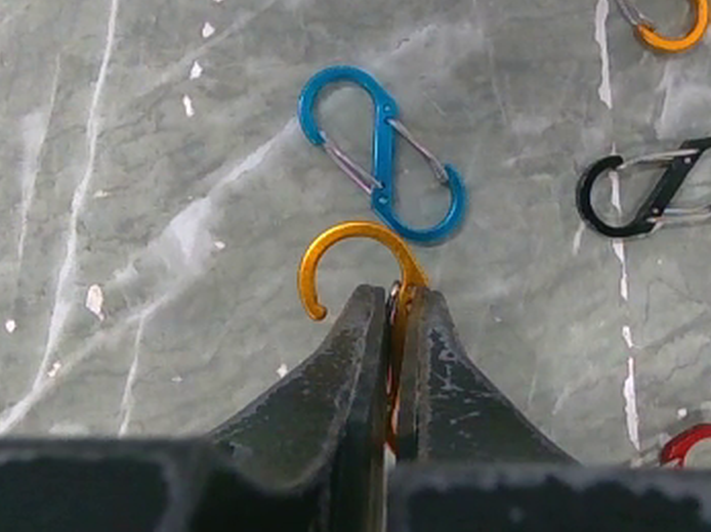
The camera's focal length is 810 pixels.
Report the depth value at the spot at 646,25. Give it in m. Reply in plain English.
Approximately 0.206 meters.
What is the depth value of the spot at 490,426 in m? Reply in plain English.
That's 0.083 meters.
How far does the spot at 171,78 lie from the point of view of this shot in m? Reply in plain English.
Roughly 0.201 meters from the viewpoint.
